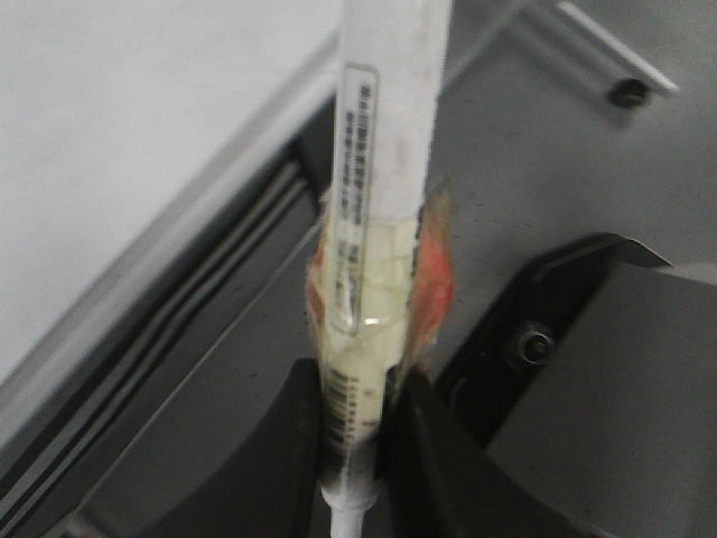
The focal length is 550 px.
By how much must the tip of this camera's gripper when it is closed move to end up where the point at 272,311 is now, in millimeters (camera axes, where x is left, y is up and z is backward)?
(160, -86, -908)

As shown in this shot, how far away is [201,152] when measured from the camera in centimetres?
21.8

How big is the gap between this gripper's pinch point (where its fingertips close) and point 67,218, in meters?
0.14

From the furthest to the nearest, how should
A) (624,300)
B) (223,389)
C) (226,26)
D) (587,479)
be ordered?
(223,389), (624,300), (587,479), (226,26)

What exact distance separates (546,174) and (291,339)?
57.2 centimetres

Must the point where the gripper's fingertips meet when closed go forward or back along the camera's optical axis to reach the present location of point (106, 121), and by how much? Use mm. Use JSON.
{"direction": "forward", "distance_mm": 73}

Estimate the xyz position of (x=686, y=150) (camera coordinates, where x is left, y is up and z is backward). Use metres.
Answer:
(-0.621, 0.182, -1.061)

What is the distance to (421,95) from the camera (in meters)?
0.08

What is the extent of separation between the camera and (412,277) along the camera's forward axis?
92 millimetres

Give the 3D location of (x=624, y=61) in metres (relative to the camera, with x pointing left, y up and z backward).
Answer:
(-0.496, 0.347, -1.042)

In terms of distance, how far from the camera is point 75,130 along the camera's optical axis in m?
0.18

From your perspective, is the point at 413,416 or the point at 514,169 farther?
the point at 514,169

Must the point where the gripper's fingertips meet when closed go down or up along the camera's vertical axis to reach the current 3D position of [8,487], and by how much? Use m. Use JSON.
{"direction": "down", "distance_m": 0.116}

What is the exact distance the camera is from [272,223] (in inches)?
17.34

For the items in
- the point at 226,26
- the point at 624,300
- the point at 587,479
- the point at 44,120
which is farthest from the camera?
the point at 624,300

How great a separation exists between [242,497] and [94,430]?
40.6 centimetres

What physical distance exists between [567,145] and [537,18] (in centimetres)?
25.7

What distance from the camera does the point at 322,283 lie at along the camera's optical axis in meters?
0.09

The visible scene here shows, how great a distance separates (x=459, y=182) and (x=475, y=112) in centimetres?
14.1

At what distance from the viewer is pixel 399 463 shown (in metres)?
0.10

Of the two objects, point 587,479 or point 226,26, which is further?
point 587,479

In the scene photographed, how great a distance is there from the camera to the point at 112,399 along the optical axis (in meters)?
0.40

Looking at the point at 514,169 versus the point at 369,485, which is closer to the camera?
the point at 369,485

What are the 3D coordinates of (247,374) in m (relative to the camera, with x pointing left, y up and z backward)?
(0.205, -0.234, -1.010)

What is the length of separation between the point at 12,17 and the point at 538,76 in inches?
41.69

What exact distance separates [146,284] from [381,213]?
0.554 ft

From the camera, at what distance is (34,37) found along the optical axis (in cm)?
16.6
